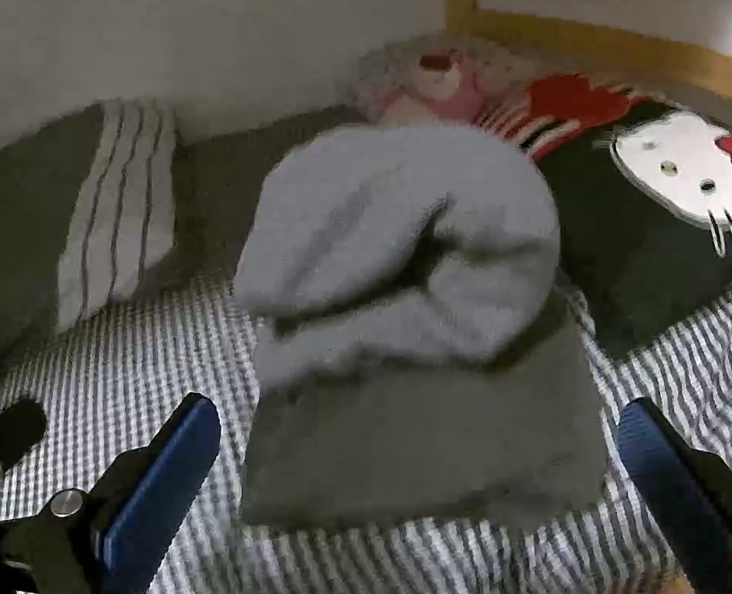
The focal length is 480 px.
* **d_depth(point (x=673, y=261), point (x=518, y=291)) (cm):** 11.6
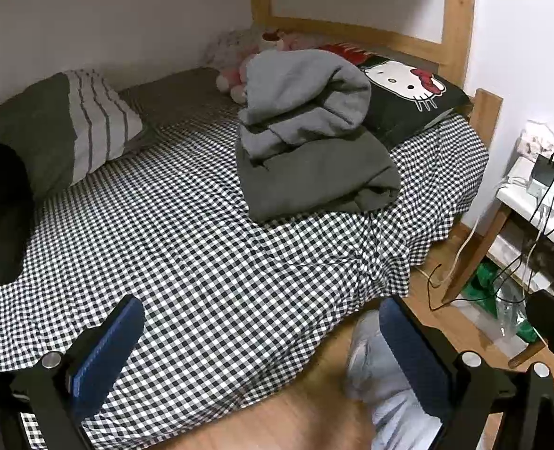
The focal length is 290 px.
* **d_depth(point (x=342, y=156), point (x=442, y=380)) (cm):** 43.5
